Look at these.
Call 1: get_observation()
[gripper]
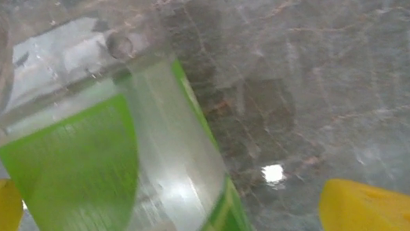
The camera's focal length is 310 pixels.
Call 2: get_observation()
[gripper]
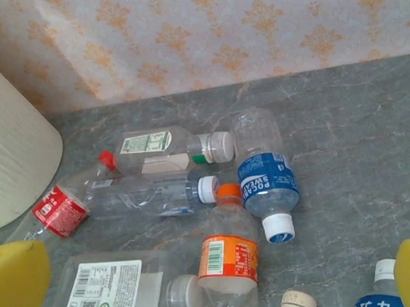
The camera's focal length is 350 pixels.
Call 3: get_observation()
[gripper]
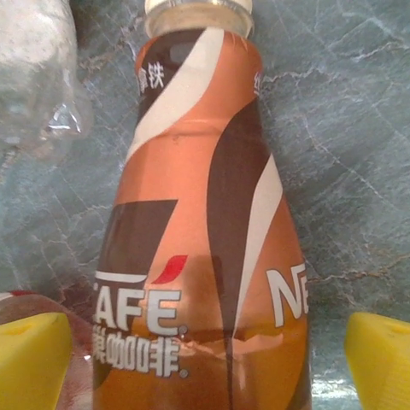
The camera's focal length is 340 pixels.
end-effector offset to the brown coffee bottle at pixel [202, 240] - 0 centimeters to the left, 3 centimeters up and 1 centimeter back.
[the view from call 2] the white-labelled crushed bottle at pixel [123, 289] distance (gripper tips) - 32 centimeters.
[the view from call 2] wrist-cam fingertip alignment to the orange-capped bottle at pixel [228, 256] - 1 centimeter to the right and 19 centimeters down.
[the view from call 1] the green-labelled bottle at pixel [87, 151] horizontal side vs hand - Left.
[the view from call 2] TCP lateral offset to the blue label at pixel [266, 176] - 5 centimeters to the right.
